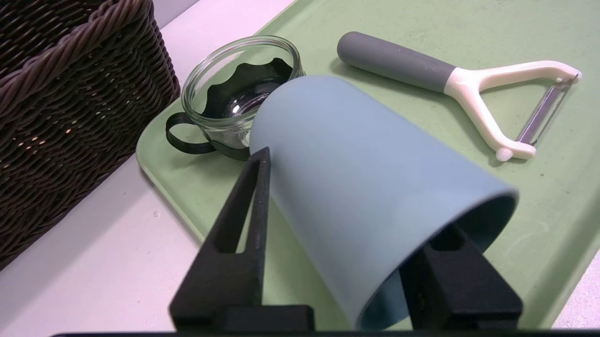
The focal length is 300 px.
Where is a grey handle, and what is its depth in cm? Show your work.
Location: (376, 55)
Endpoints: (338, 43), (447, 79)
Span in the image = sqrt((447 - 338)^2 + (79 - 43)^2) = 115 px
Physical span ≈ 8.0 cm
Distance = focal length * physical span / span in the image = 300 * 8.0 / 115 = 20.9 cm
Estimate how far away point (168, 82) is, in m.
0.24
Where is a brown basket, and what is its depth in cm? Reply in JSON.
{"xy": [88, 81], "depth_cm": 18.4}
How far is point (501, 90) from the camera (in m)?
0.18
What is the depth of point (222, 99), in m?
0.20
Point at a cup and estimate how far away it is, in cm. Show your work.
Location: (253, 64)
Endpoints: (193, 153), (273, 36)
Span in the image = sqrt((273 - 193)^2 + (153 - 36)^2) = 142 px
Physical span ≈ 9.6 cm
Distance = focal length * physical span / span in the image = 300 * 9.6 / 142 = 20.3 cm
